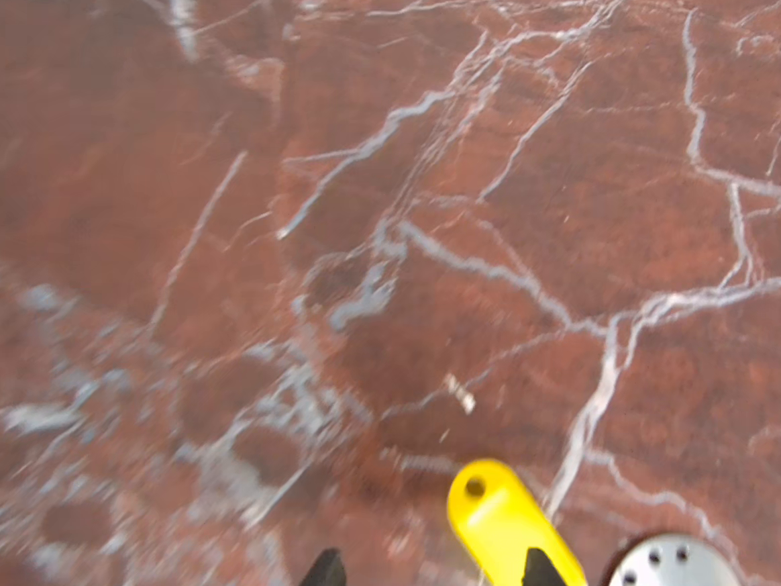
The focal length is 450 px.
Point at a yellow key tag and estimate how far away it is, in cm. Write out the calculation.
Position in the image: (499, 523)
Edge pixels: (482, 568), (549, 521)
Size in pixels = √((549 − 482)² + (568 − 521)²) = 82 px
Physical size ≈ 2.3 cm
Distance from the camera = focal length × physical size ÷ size in pixels = 450 × 2.3 ÷ 82 = 12.6 cm
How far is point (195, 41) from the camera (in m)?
0.15
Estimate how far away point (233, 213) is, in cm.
14.1
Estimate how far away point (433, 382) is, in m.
0.14
